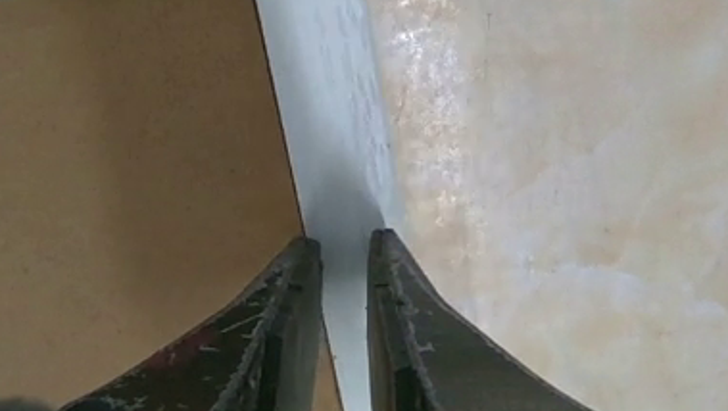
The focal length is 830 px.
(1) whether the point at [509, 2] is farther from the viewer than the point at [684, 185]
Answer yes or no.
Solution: No
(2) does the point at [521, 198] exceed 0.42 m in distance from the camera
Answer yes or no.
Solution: No
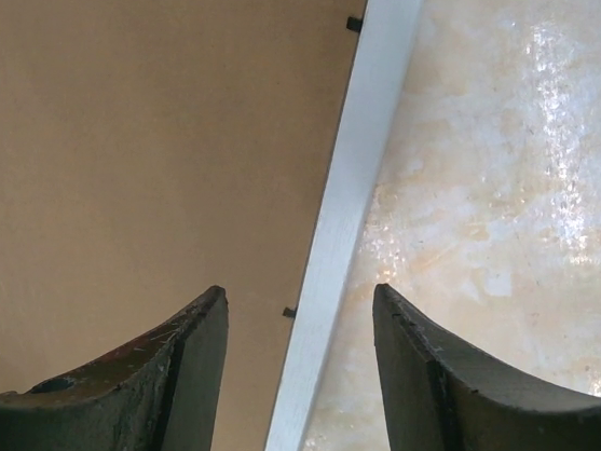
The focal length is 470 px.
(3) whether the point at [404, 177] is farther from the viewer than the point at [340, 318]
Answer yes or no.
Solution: No
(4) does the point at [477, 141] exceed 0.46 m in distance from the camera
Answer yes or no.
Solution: No
